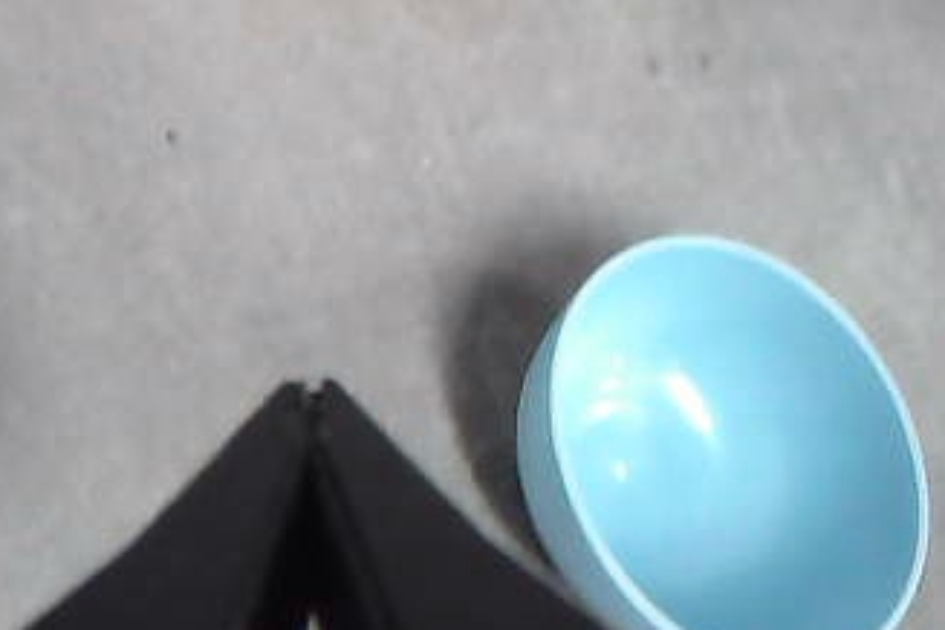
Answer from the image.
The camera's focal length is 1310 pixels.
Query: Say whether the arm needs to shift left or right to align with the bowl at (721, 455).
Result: right
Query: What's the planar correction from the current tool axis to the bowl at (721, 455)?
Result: right by 127 mm, then down by 158 mm
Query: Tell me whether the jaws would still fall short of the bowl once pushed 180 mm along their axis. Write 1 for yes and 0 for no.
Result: 1
